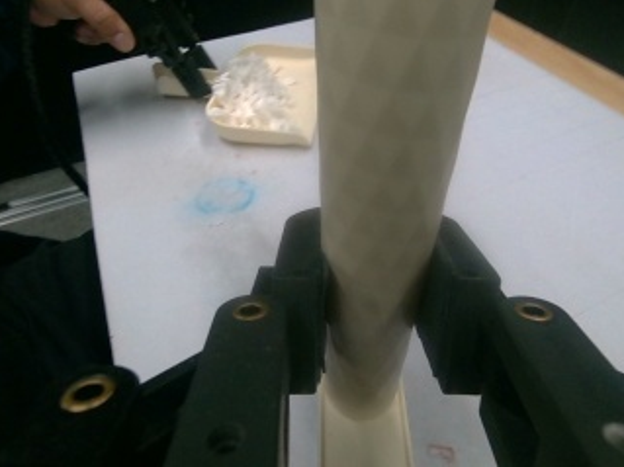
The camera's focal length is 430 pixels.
> In the actual world, the spot at (431, 409) is how far from the spot at (454, 432)? [centimeters]
1.6 cm
> is the spot at (6, 407) behind the spot at (71, 135) depth-wise
(Y/N)
N
> Kindly provide the distance between the handle at (390, 174) and the spot at (595, 354). [centimeters]
4.0 cm
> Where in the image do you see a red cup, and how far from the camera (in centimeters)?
red cup not visible
